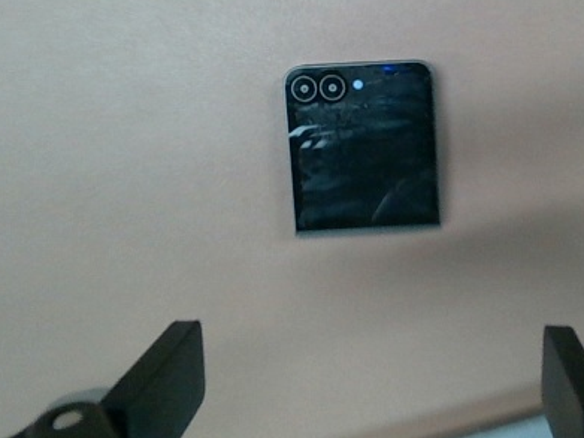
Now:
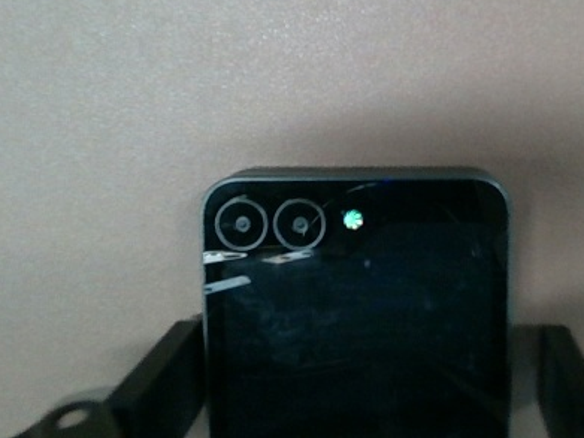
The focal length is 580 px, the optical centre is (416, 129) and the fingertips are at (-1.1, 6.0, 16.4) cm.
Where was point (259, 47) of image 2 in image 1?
[304, 2]
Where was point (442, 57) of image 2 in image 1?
[398, 4]
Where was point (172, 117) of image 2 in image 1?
[260, 41]
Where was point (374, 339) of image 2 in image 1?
[371, 142]
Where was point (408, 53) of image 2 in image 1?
[380, 2]
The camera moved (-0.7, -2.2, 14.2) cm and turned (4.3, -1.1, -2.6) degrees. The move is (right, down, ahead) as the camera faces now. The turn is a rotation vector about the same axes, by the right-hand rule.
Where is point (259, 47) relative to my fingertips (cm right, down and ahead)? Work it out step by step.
Match in image 1: (304, 2)
Lens distortion: small
Without the rotation = (304, 2) rotated by (-4.3, 1.1, 2.6) degrees = (322, 43)
Shift in x = 322 − 259 = 63 px
Pixels from centre = 322 − 416 = -94 px
Depth = (focal length × move right − pixels from centre × move ahead) / shift = (580 × (-0.7) − (-94) × 14.2) / 63 = (-406 − (-1334.8)) / 63 = 928.8 / 63 = 14.7 cm
Right of the camera = (x − centre x) × depth / focal length = (259 − 416) × 14.7 / 580 = -4.0 cm
Down from the camera = (y − centre y) × depth / focal length = (47 − 129) × 14.7 / 580 = -2.1 cm
From the fingertips = (right, down, depth) − fingertips = (-4.0, -2.1, 14.7) − (-1.1, 6.0, 16.4) = (-2.9, -8.1, -1.7) cm
Between the fingers? no
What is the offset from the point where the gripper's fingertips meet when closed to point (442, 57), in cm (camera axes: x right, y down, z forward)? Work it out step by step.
Match in image 1: (398, 4)
Lens distortion: small
Without the rotation = (398, 4) rotated by (-4.3, 1.1, 2.6) degrees = (414, 49)
Shift in x = 414 − 442 = -28 px
Pixels from centre = 414 − 416 = -2 px
Depth = (focal length × move right − pixels from centre × move ahead) / shift = (580 × (-0.7) − (-2) × 14.2) / (-28) = (-406 − (-28.4)) / (-28) = -377.6 / (-28) = 13.5 cm
Right of the camera = (x − centre x) × depth / focal length = (442 − 416) × 13.5 / 580 = 0.6 cm
Down from the camera = (y − centre y) × depth / focal length = (57 − 129) × 13.5 / 580 = -1.7 cm
From the fingertips = (right, down, depth) − fingertips = (0.6, -1.7, 13.5) − (-1.1, 6.0, 16.4) = (1.7, -7.7, -2.9) cm
Between the fingers? no
